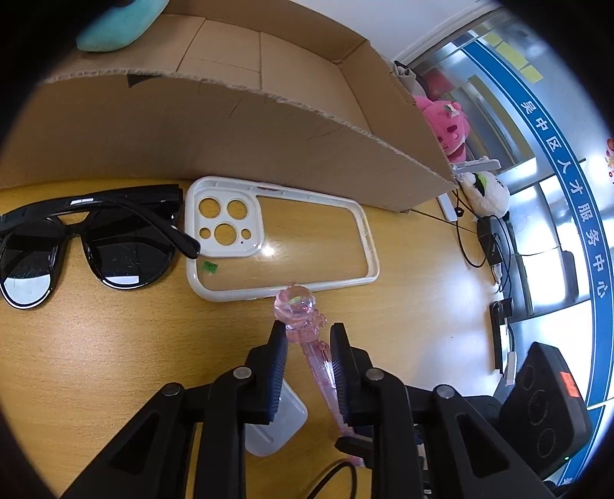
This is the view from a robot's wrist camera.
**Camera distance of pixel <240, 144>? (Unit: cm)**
around 10.5cm

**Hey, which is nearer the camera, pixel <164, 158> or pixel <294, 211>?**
pixel <164, 158>

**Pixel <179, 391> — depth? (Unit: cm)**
around 6.3cm

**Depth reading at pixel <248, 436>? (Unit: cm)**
around 9.1cm

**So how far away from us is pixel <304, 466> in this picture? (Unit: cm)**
around 11.7cm

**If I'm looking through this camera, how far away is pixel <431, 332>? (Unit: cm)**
around 23.6cm

